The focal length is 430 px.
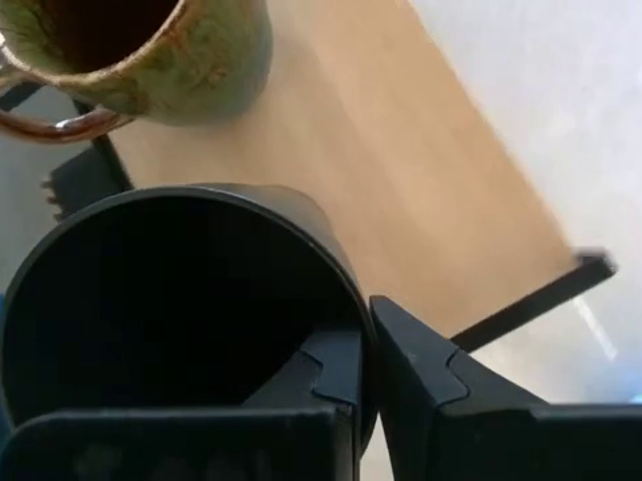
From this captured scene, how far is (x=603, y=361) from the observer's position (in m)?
0.347

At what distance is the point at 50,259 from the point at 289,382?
0.066 m

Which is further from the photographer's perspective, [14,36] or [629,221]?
[629,221]

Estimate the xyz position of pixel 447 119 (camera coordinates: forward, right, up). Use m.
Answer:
(0.239, 0.070, 0.067)

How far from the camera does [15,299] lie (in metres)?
0.094

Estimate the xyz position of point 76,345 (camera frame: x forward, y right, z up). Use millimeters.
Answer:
(117, -65, -28)

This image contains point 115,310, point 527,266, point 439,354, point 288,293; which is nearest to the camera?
point 439,354

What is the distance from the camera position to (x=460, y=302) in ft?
0.764

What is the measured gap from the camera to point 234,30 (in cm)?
18.7

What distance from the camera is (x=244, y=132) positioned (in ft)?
0.889

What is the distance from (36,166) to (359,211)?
151.2 centimetres

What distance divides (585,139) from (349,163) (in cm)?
23.0

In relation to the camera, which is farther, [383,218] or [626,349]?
[626,349]

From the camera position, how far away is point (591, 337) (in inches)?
13.73

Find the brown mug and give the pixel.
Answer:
[137,54]

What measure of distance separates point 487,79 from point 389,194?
201 mm

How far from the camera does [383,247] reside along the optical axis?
24.5cm

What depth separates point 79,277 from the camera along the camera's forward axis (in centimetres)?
11.2
